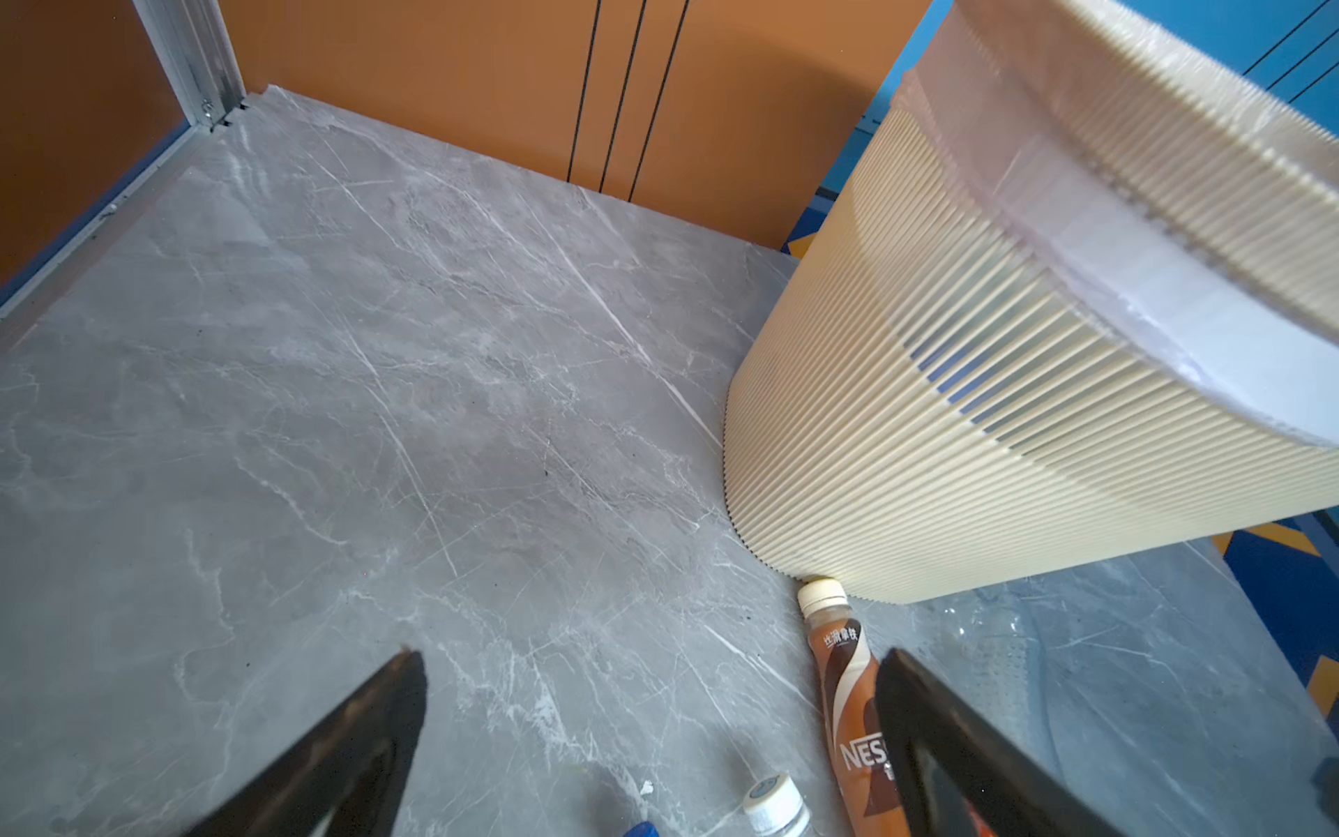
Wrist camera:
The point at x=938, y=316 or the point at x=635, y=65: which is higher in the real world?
point at x=938, y=316
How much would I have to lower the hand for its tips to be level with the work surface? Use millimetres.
213
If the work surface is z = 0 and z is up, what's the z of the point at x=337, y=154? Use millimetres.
0
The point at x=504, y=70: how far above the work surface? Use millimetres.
77
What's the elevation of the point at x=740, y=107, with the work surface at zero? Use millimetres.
121
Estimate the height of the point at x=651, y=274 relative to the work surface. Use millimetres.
0
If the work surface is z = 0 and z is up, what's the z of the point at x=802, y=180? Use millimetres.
77
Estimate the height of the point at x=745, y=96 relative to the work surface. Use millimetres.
131
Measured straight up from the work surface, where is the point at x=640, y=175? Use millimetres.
24
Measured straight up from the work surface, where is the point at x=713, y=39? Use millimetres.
162
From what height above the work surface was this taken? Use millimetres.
314
